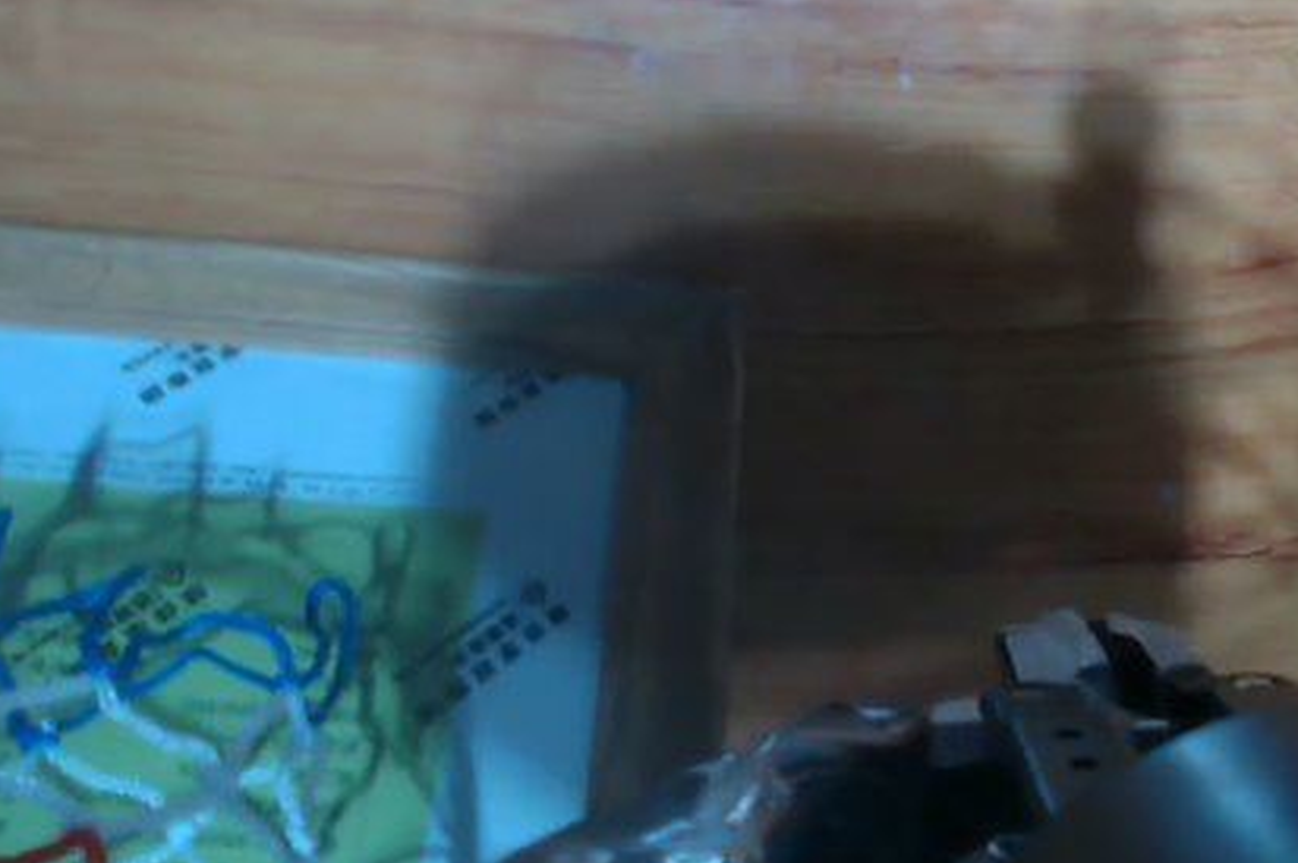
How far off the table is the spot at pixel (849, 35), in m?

0.000 metres

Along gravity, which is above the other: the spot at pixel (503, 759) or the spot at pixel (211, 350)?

The spot at pixel (503, 759)

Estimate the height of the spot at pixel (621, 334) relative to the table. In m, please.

0.019 metres

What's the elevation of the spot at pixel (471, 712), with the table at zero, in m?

0.104 metres

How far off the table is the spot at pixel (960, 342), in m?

0.000 metres

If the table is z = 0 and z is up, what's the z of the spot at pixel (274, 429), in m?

0.047 metres

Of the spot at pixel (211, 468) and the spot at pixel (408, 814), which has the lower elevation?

The spot at pixel (211, 468)

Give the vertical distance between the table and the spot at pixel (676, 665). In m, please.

0.094 metres

